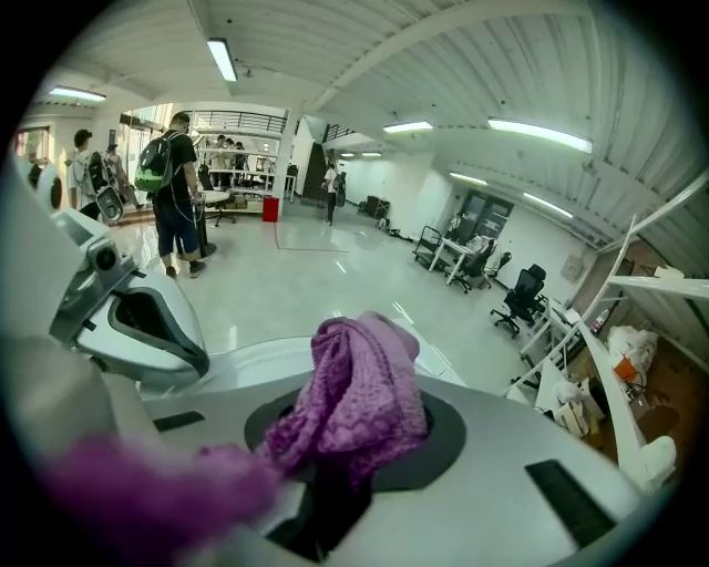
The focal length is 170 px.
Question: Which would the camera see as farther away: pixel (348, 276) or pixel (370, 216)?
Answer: Pixel (370, 216)

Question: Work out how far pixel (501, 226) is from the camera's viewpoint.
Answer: 4.56 metres

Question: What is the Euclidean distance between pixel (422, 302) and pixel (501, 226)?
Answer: 5.09 metres

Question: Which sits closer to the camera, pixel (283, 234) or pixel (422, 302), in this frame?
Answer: Pixel (422, 302)

